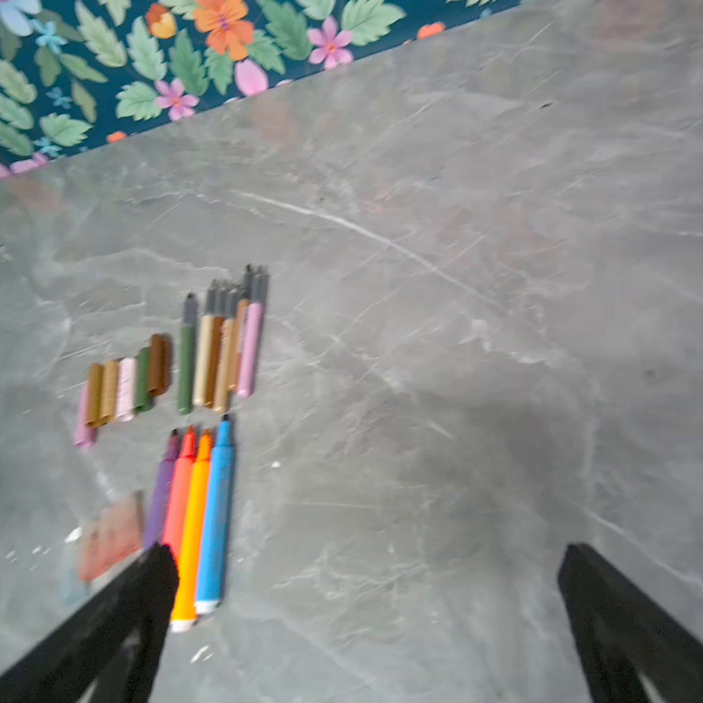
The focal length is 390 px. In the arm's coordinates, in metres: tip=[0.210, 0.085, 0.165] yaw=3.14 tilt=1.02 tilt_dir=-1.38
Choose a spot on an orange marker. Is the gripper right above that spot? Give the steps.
Orange marker: pixel (197, 496)
Where the gripper would land: (446, 574)
Error right in the image: about -0.169 m
Error up in the image: about 0.047 m
Image right, in the arm's axes = (cos(yaw), sin(yaw)) = (cos(3.14), sin(3.14)) = (-1.000, 0.002)
Image up, in the arm's axes = (-sin(yaw), cos(yaw)) = (-0.002, -1.000)
Move = error right * image right + error up * image up = -0.169 * (-1.000, 0.002) + 0.047 * (-0.002, -1.000) = (0.169, -0.047) m
Goal = tip + move = (0.210, 0.085) + (0.169, -0.047) = (0.379, 0.038) m
Length of the move = sqrt(0.169^2 + (-0.047)^2) = 0.175 m
Lined up (within 0.02 m)? 0.175 >= 0.02, so no
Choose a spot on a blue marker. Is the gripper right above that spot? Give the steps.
Blue marker: pixel (212, 552)
Where the gripper would land: (446, 574)
Error right in the image: about -0.152 m
Error up in the image: about 0.013 m
Image right, in the arm's axes = (cos(yaw), sin(yaw)) = (cos(3.14), sin(3.14)) = (-1.000, 0.002)
Image up, in the arm's axes = (-sin(yaw), cos(yaw)) = (-0.002, -1.000)
Move = error right * image right + error up * image up = -0.152 * (-1.000, 0.002) + 0.013 * (-0.002, -1.000) = (0.152, -0.013) m
Goal = tip + move = (0.210, 0.085) + (0.152, -0.013) = (0.362, 0.072) m
Length of the move = sqrt(0.152^2 + (-0.013)^2) = 0.153 m
Lined up (within 0.02 m)? 0.153 >= 0.02, so no
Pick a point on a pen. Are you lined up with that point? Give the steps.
Pen: pixel (189, 301)
Where the gripper would land: (446, 574)
Error right in the image: about -0.226 m
Error up in the image: about 0.224 m
Image right, in the arm's axes = (cos(yaw), sin(yaw)) = (cos(3.14), sin(3.14)) = (-1.000, 0.002)
Image up, in the arm's axes = (-sin(yaw), cos(yaw)) = (-0.002, -1.000)
Move = error right * image right + error up * image up = -0.226 * (-1.000, 0.002) + 0.224 * (-0.002, -1.000) = (0.226, -0.224) m
Goal = tip + move = (0.210, 0.085) + (0.226, -0.224) = (0.436, -0.139) m
Length of the move = sqrt(0.226^2 + (-0.224)^2) = 0.318 m
Lined up (within 0.02 m)? 0.318 >= 0.02, so no
